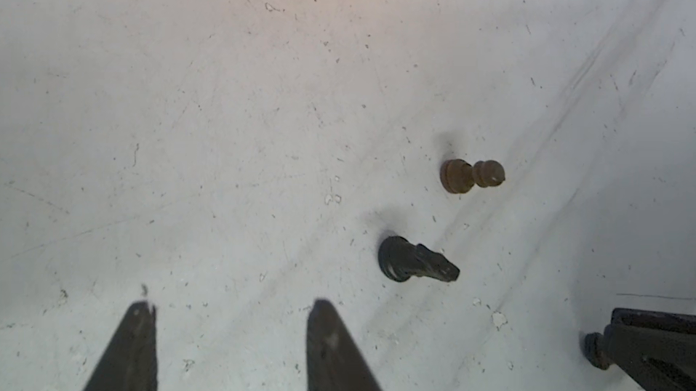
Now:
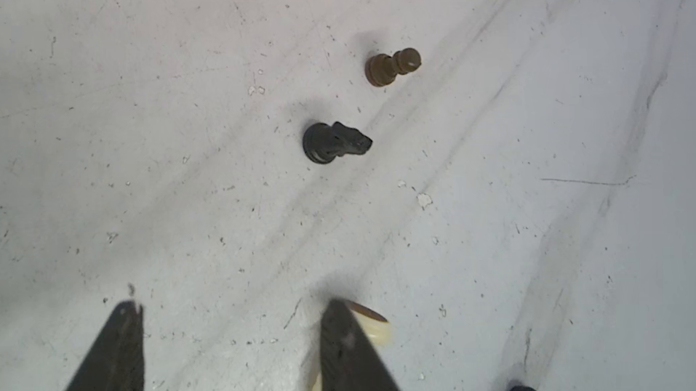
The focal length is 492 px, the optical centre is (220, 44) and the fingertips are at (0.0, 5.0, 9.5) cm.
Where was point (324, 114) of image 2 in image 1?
[400, 225]
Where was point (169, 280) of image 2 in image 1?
out of view
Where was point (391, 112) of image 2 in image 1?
[466, 221]
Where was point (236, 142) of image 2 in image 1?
[313, 257]
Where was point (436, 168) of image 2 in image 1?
[510, 283]
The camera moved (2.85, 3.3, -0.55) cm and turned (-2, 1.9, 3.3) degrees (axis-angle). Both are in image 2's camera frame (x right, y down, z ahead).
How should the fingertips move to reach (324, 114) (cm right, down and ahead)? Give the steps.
Match in image 1: (400, 225)
Lens distortion: small, but non-square pixels can throw off triangulation
Depth ≈ 23.4 cm
Right of the camera ≈ 4.9 cm
Down from the camera ≈ 3.1 cm
Offset = (right, down, depth) − fingertips = (4.9, 3.1, 23.4) − (0.0, 5.0, 9.5) = (4.9, -1.9, 13.9) cm
Would the fingertips close on that exact spot? no
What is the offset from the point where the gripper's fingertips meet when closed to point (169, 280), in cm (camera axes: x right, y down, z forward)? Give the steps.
Match in image 1: out of view, so can't triangulate
Depth ≈ 18.5 cm
Right of the camera ≈ -1.9 cm
Down from the camera ≈ 8.4 cm
Offset = (right, down, depth) − fingertips = (-1.9, 8.4, 18.5) − (0.0, 5.0, 9.5) = (-1.9, 3.4, 9.0) cm
Would the fingertips close on that exact spot? no
